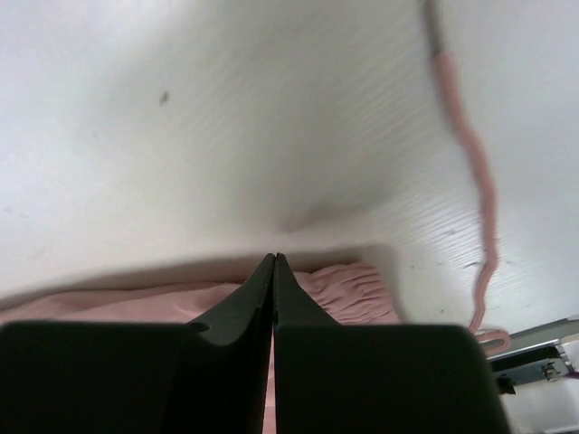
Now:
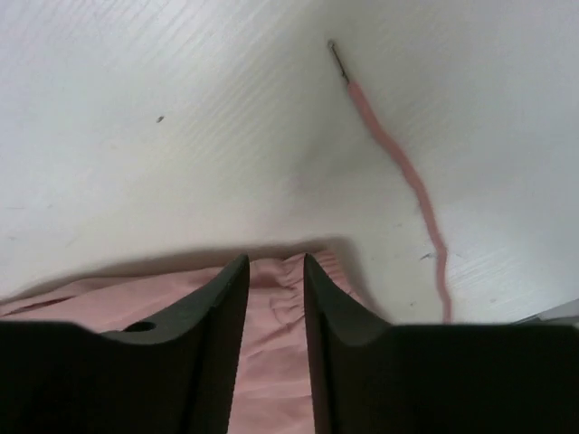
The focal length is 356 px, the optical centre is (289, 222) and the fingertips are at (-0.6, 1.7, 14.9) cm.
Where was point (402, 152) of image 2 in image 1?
[482, 146]
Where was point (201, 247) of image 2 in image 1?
[205, 257]
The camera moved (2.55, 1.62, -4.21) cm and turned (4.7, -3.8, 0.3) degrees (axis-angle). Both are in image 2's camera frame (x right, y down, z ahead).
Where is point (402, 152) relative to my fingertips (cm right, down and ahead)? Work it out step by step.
Match in image 1: (482, 146)
Lens distortion: small
Without the rotation = (482, 146) rotated by (-4.7, 3.8, -0.3) degrees = (510, 173)
Shift in x = 510 - 402 = 108 px
Pixels from centre = 510 - 289 = 221 px
Depth = (focal length · move right - pixels from centre · move ahead) / shift = (356 · 2.55 - 221 · (-4.21)) / 108 = (907.8 - (-930.41)) / 108 = 1838.21 / 108 = 17.0 cm
Right of the camera = (x - centre x) · depth / focal length = (402 - 289) · 17.0 / 356 = 5.4 cm
Down from the camera = (y - centre y) · depth / focal length = (152 - 222) · 17.0 / 356 = -3.3 cm
Offset = (right, down, depth) - fingertips = (5.4, -3.3, 17.0) - (-0.6, 1.7, 14.9) = (6.0, -5.0, 2.1) cm
Between the fingers? no
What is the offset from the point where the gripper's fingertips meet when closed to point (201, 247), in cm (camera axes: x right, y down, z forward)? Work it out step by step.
Match in image 1: (205, 257)
Lens distortion: small
Without the rotation = (205, 257) rotated by (-4.7, 3.8, -0.3) degrees = (229, 287)
Shift in y = 287 - 247 = 40 px
Pixels from centre = 287 - 222 = 65 px
Depth = (focal length · move down - pixels from centre · move ahead) / shift = (356 · 1.62 - 65 · (-4.21)) / 40 = (576.72 - (-273.65)) / 40 = 850.37 / 40 = 21.3 cm
Right of the camera = (x - centre x) · depth / focal length = (201 - 289) · 21.3 / 356 = -5.3 cm
Down from the camera = (y - centre y) · depth / focal length = (247 - 222) · 21.3 / 356 = 1.5 cm
Offset = (right, down, depth) - fingertips = (-5.3, 1.5, 21.3) - (-0.6, 1.7, 14.9) = (-4.7, -0.2, 6.4) cm
Between the fingers? no
